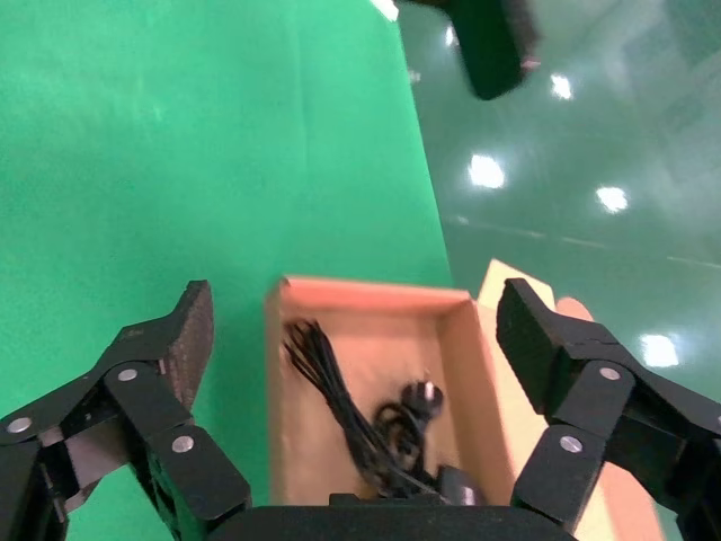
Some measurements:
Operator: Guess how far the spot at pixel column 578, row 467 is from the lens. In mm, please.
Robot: around 80 mm
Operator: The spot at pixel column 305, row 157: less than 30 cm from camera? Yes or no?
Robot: no
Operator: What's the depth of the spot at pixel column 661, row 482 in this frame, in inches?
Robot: around 4.1 in
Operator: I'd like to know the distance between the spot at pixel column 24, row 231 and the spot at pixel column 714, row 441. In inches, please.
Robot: around 14.6 in
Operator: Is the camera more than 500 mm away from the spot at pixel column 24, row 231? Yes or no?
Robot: no
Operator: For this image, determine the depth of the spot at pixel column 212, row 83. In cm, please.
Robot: around 44.6 cm
